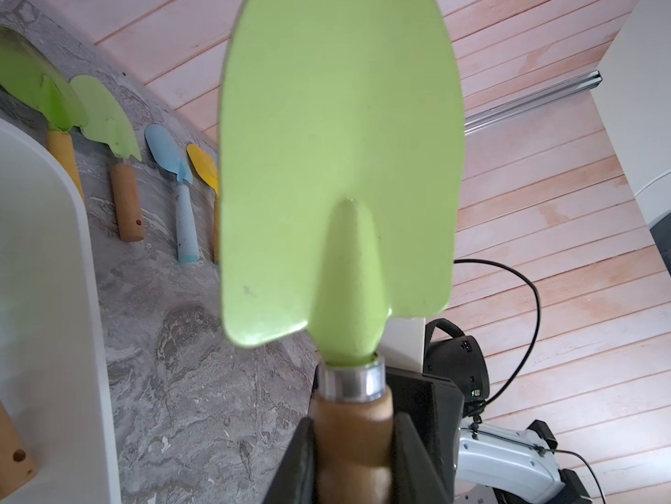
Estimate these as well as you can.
the surface at (160, 259) distance from the surface at (166, 70) (cm) = 27.6
line length the surface at (341, 451) to the surface at (591, 116) (cm) = 103.4
the surface at (107, 136) z distance from camera (cm) = 35.4
far object the surface at (166, 70) vs the surface at (579, 326) = surface at (579, 326)
3D dist the surface at (107, 136) to the surface at (579, 326) (cm) = 96.5
depth at the surface at (160, 259) (cm) = 39.4
the surface at (591, 116) depth from viewpoint (cm) = 76.1
shallower of the surface at (341, 451) and the surface at (139, 441) = surface at (341, 451)
